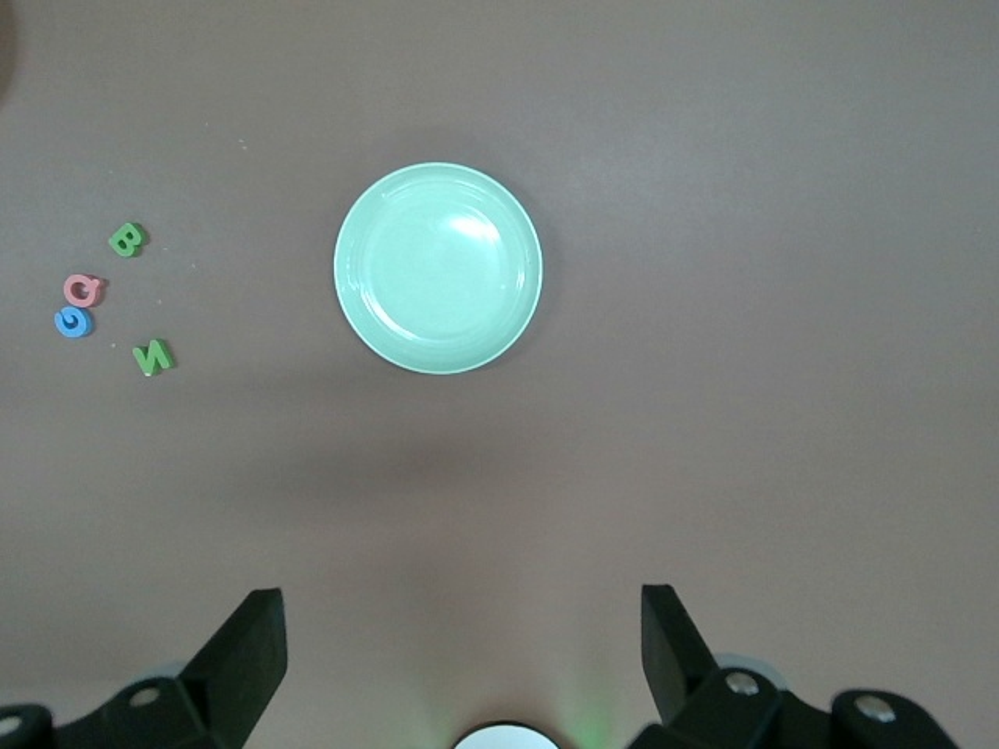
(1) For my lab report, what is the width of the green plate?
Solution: 7.8 inches
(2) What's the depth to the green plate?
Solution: 23.4 inches
